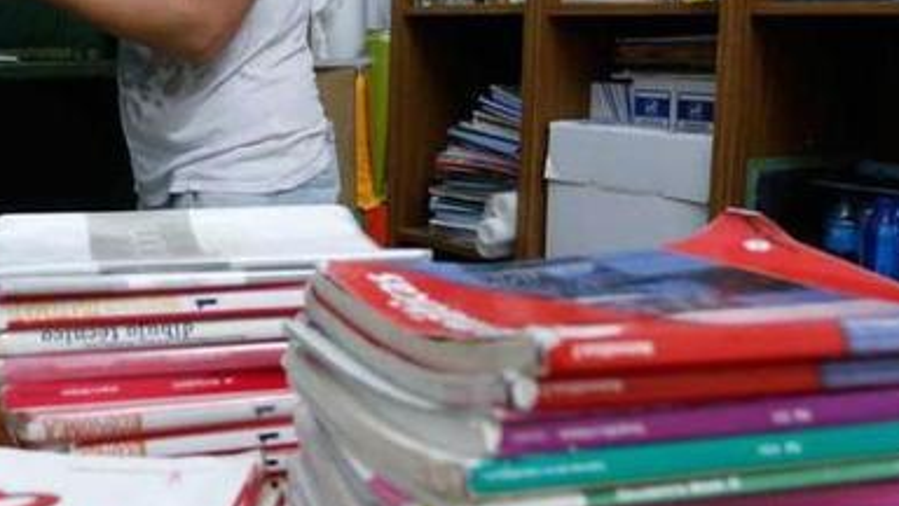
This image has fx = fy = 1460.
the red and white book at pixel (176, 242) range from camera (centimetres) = 101.9
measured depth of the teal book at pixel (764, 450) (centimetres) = 57.4
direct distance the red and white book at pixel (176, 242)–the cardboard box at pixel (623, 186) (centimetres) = 155.4
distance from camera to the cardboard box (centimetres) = 243.8
